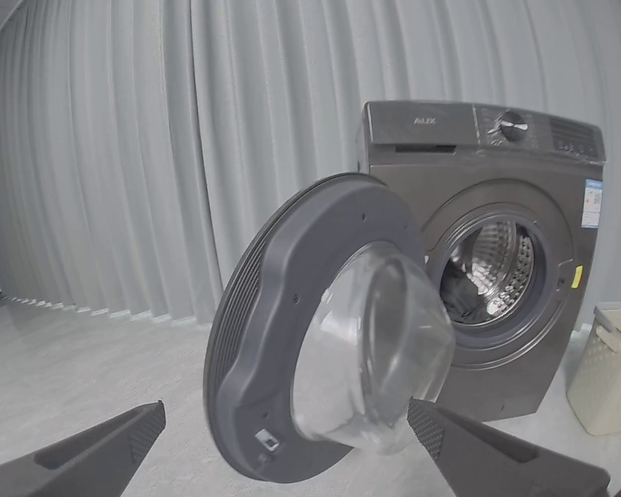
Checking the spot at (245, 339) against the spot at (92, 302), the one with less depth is the spot at (245, 339).
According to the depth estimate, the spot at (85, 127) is 1125 mm from the camera.
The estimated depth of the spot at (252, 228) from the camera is 1112 mm.
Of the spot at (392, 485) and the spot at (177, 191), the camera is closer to the spot at (392, 485).
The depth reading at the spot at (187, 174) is 1104 mm.
